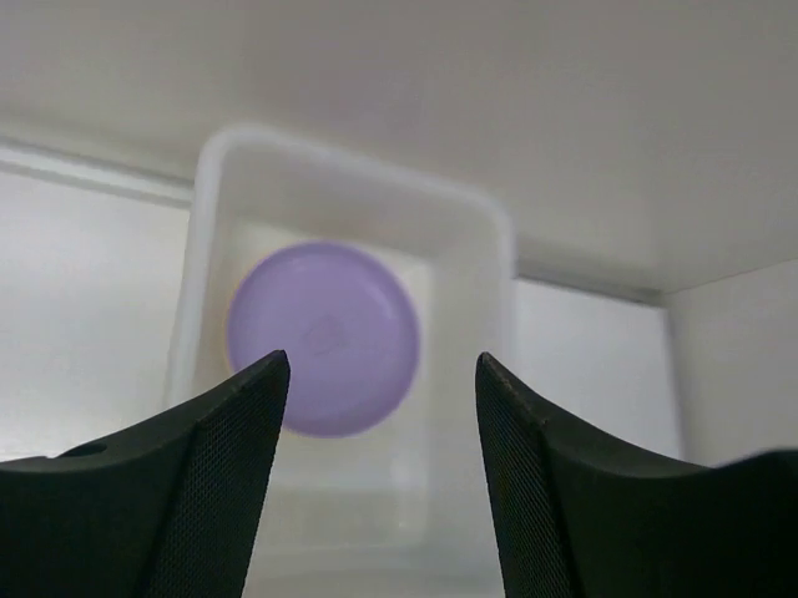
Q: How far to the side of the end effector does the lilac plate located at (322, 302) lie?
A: Left: 7.7 centimeters.
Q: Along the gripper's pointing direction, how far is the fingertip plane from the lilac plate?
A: 24.8 centimeters.
